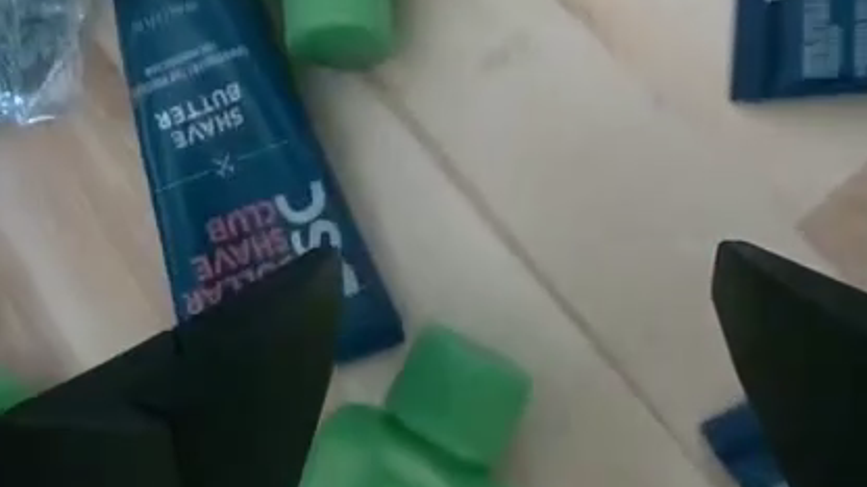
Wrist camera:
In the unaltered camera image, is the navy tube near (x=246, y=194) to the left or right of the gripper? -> left
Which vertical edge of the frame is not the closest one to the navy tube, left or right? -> right
